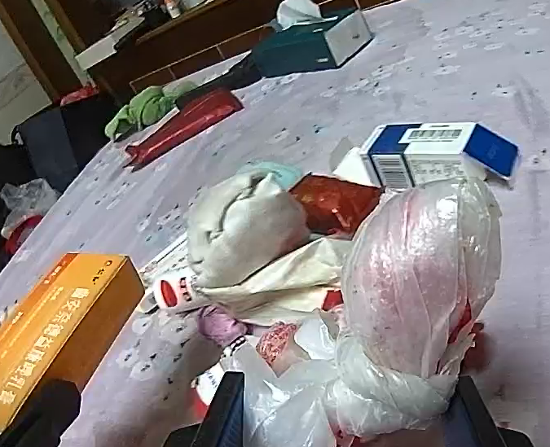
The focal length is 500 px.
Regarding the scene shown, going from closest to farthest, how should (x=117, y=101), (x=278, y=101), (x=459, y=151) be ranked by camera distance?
(x=459, y=151), (x=278, y=101), (x=117, y=101)

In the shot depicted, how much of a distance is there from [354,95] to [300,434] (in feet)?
1.464

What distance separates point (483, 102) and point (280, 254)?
236 millimetres

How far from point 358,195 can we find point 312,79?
33.3 centimetres

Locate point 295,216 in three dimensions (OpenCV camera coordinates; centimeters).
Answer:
(1.1, -0.3, 26.3)

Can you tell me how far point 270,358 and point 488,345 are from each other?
0.131 metres

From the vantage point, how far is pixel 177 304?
1.096 feet

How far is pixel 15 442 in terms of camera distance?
148 mm

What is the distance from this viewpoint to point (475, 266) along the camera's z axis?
4.04 inches

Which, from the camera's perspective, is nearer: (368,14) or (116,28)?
(368,14)

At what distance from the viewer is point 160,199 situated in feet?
1.737

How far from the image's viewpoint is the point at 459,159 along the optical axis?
28.5 centimetres

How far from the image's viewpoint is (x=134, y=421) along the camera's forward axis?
0.932ft

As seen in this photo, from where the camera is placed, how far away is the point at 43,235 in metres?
0.646

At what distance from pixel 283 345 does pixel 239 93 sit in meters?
0.618

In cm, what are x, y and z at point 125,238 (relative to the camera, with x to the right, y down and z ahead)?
(-15.4, 1.4, 49.9)

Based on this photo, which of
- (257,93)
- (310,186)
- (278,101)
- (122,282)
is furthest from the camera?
(257,93)

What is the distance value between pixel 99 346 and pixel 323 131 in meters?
0.322

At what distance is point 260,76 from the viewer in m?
0.711

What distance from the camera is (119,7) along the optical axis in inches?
61.75

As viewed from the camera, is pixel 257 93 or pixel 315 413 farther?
pixel 257 93

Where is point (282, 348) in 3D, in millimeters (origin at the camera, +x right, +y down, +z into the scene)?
(2, 32, 127)

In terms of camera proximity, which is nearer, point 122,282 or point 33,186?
point 122,282
